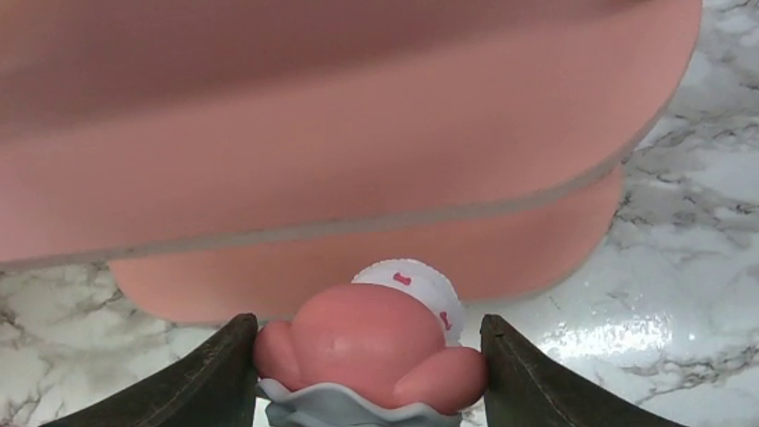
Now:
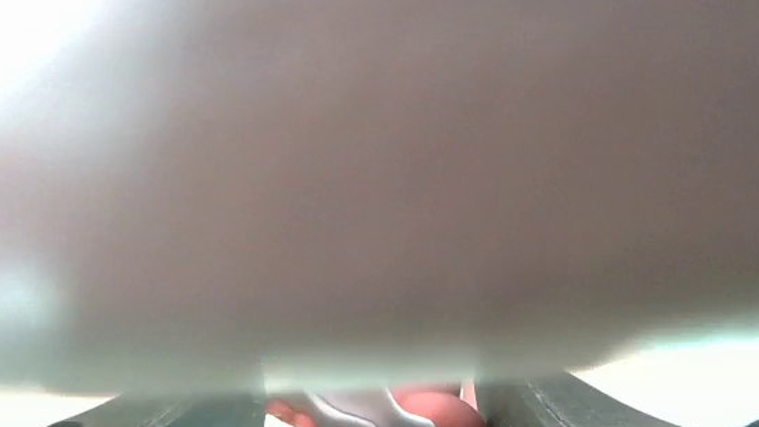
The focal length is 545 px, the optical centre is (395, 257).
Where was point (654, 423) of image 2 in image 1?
on the gripper
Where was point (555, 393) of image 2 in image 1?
on the gripper
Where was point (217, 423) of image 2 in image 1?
on the gripper
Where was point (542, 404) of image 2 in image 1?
on the gripper
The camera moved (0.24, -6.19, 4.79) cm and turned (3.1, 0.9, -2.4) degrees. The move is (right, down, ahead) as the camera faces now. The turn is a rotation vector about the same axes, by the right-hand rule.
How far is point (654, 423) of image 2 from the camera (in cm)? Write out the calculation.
In image 1: it moves with the camera, so can't triangulate
Depth by eye ≈ 7.7 cm
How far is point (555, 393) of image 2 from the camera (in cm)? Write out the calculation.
In image 1: it moves with the camera, so can't triangulate
Depth by eye ≈ 9.0 cm
